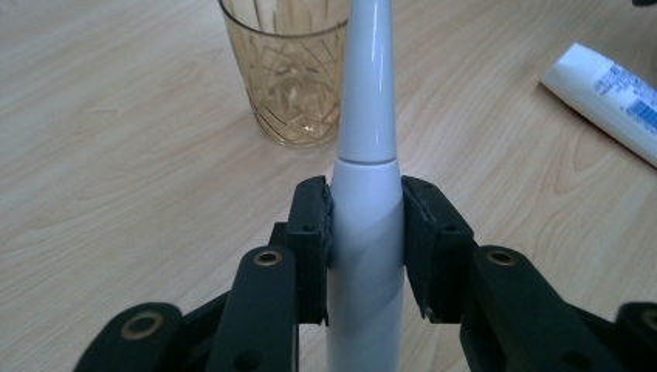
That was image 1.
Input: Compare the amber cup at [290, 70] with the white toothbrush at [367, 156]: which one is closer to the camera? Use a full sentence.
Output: Of the amber cup at [290, 70] and the white toothbrush at [367, 156], the lower depth value goes to the white toothbrush.
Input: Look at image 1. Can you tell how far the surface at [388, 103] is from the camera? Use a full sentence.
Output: Relative to the camera, the surface at [388, 103] sits at a depth of 8.9 centimeters.
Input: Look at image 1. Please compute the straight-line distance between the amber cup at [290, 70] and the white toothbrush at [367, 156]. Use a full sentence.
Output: The Euclidean distance from the amber cup at [290, 70] to the white toothbrush at [367, 156] measures 11.5 centimeters.
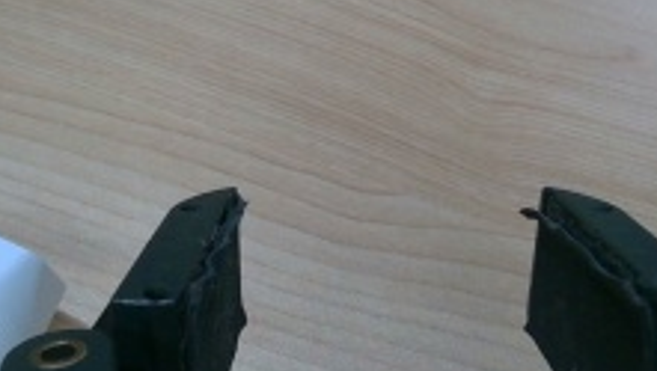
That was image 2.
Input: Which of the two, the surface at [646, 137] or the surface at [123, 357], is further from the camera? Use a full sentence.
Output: Given the surface at [646, 137] and the surface at [123, 357], the farther one from the lens is the surface at [646, 137].
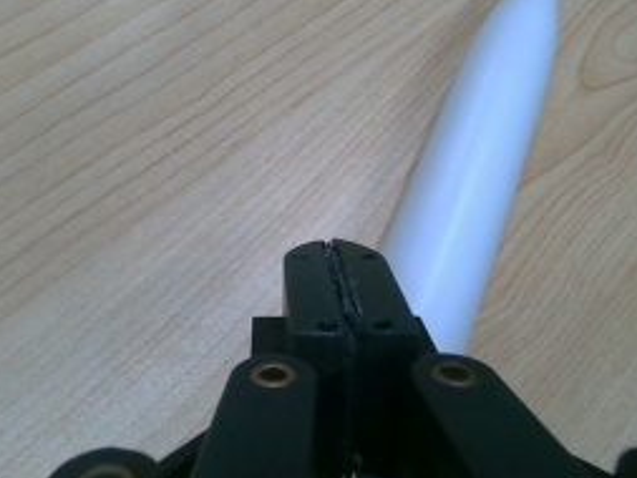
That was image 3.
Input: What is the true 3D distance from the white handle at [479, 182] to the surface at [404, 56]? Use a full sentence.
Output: The real-world distance between the white handle at [479, 182] and the surface at [404, 56] is approximately 5.5 centimeters.
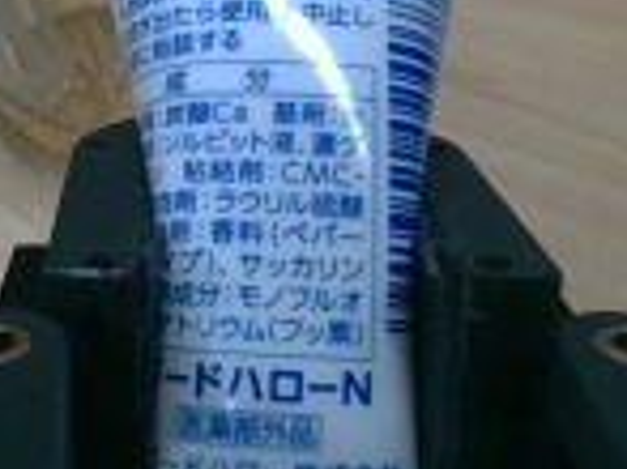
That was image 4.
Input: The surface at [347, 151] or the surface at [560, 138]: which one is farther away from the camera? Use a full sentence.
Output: In this photo, of the surface at [347, 151] and the surface at [560, 138], the more distant one is the surface at [560, 138].
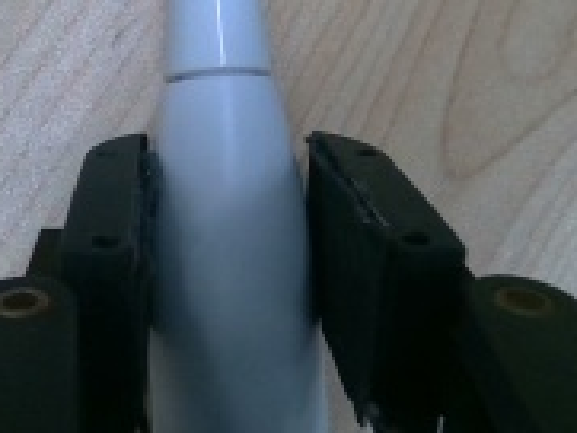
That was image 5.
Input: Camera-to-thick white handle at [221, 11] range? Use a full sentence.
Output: The z-distance from the camera to the thick white handle at [221, 11] is 8.8 centimeters.
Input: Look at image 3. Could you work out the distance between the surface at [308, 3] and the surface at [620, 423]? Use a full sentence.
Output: Between the surface at [308, 3] and the surface at [620, 423], the distance is 14.6 centimeters.
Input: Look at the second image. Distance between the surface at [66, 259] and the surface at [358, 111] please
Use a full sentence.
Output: The estimated distance from the surface at [358, 111] to the surface at [66, 259] is 9.6 centimeters.
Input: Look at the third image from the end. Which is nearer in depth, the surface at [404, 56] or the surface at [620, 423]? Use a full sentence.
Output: Of the two, the surface at [404, 56] and the surface at [620, 423], the one nearest the camera is the surface at [620, 423].
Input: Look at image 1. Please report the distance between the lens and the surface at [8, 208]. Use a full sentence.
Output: The surface at [8, 208] lies at roughly 22.0 centimeters from the camera.
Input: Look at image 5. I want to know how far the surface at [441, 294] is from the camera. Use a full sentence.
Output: The range from the camera to the surface at [441, 294] is 7.7 centimeters.
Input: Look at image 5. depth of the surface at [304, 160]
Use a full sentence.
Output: By my estimate, the surface at [304, 160] is 10.9 centimeters from the camera.
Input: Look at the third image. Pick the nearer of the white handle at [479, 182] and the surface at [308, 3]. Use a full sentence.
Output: Checking the white handle at [479, 182] against the surface at [308, 3], the one with less depth is the white handle at [479, 182].
